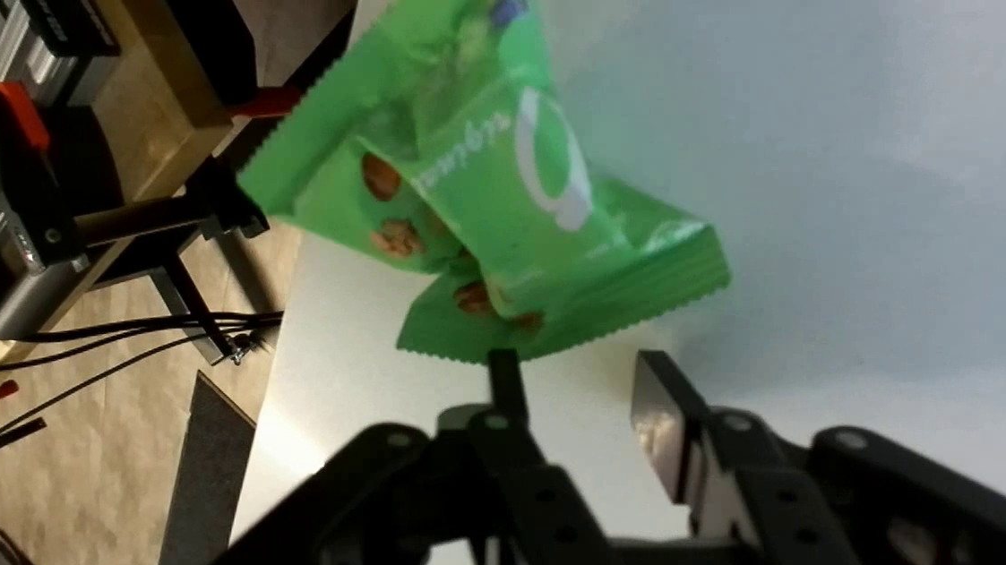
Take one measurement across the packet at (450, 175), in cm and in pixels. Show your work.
Physical size ≈ 8.7 cm
Edges: (348, 50), (586, 342)
Size in the image = √((586 - 348)² + (342 - 50)²) = 377 px
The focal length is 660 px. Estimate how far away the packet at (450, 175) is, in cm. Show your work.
Distance from the camera = focal length × physical size / size in the image = 660 × 8.7 / 377 = 15.2 cm
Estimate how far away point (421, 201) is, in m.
0.159
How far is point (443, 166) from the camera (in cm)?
13.9
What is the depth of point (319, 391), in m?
0.251
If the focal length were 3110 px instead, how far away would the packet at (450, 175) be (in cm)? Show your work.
Distance from the camera = focal length × physical size / size in the image = 3110 × 8.7 / 377 = 71.8 cm
